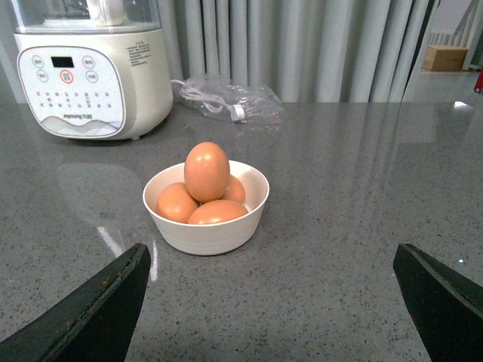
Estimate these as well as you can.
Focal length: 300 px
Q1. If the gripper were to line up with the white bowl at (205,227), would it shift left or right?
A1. Left!

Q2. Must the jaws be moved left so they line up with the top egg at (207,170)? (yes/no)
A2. yes

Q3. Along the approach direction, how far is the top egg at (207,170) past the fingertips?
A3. About 16.0 centimeters.

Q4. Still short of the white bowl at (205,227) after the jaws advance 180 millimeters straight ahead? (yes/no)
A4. no

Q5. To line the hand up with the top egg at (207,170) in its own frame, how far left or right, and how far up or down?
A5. 3.9 centimeters to the left, 5.3 centimeters down.

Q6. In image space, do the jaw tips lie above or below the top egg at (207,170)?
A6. Below.

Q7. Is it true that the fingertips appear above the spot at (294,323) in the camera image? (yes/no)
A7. Yes.

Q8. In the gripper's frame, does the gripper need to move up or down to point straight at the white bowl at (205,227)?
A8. Down.

